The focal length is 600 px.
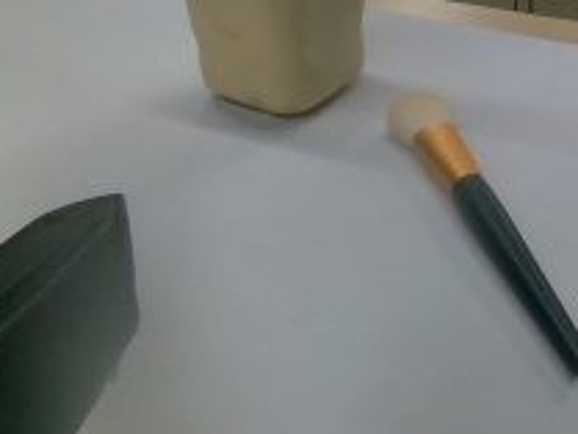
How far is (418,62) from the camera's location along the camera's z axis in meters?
0.39

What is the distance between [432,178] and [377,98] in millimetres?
88

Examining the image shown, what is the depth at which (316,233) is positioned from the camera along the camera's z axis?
0.863ft

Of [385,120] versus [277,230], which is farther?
[385,120]

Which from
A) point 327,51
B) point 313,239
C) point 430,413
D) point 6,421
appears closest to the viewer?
point 6,421

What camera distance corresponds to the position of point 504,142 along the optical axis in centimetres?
30.2

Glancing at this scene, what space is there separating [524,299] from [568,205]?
6.8 cm

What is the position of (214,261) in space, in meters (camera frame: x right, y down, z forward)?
(-0.030, 0.018, 0.258)

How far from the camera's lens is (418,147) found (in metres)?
0.29

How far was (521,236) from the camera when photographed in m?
0.25

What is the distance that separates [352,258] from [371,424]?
7.5cm

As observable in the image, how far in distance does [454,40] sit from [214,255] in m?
0.25

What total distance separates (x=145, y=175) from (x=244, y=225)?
0.07 metres

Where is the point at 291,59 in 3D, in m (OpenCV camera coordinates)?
(0.002, -0.083, 0.315)

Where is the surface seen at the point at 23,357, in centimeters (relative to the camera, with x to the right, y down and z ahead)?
(-2.7, 1.5, 6.8)

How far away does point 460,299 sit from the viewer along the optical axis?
0.22 meters

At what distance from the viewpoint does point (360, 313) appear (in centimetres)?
22.5

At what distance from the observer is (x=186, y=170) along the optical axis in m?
0.31

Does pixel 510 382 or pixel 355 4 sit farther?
pixel 355 4

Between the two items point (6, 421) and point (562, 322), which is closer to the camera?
point (6, 421)

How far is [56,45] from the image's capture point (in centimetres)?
46.9

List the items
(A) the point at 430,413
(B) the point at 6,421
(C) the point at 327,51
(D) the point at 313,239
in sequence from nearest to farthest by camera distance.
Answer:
(B) the point at 6,421 → (A) the point at 430,413 → (D) the point at 313,239 → (C) the point at 327,51

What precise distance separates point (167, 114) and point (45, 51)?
159 millimetres
